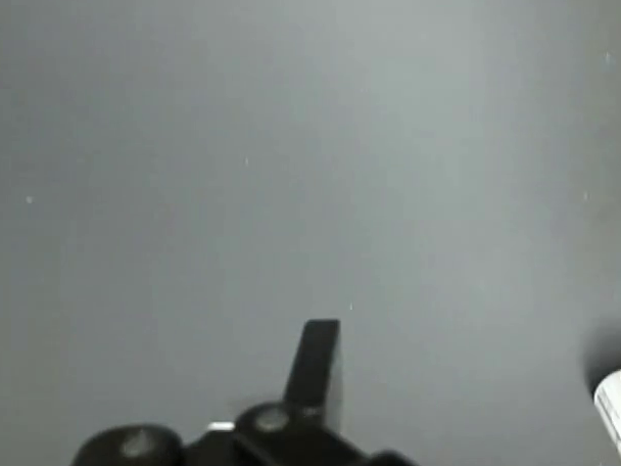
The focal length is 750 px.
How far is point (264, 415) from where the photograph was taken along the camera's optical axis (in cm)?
11.6

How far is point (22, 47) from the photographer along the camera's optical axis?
1.524ft

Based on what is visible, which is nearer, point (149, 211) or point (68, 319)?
point (149, 211)

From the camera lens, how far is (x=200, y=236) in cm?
51.7

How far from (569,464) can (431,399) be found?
14.5 cm

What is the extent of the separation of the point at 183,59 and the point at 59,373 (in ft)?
0.82

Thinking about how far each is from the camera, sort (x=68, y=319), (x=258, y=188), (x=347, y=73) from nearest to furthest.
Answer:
(x=347, y=73) < (x=258, y=188) < (x=68, y=319)

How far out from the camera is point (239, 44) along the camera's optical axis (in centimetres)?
46.1

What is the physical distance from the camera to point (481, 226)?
1.679 feet

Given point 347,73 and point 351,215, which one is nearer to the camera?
point 347,73

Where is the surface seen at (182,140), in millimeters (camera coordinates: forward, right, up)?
(488, -79, 58)

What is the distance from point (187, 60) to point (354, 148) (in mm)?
114

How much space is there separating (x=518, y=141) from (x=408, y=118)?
0.249 ft

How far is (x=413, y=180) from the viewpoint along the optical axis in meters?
0.50

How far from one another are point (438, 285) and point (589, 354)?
139 millimetres

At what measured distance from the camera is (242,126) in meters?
0.48

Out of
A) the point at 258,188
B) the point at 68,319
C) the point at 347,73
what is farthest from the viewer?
the point at 68,319

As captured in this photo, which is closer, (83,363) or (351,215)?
(351,215)

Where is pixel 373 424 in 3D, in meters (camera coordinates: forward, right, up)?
(0.587, 0.050, -0.152)

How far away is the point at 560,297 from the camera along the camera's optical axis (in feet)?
1.76

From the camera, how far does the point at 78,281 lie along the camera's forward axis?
0.53 meters

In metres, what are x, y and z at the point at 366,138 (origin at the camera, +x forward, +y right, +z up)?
(0.486, 0.037, 0.061)

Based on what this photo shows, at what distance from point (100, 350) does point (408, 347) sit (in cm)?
22.1
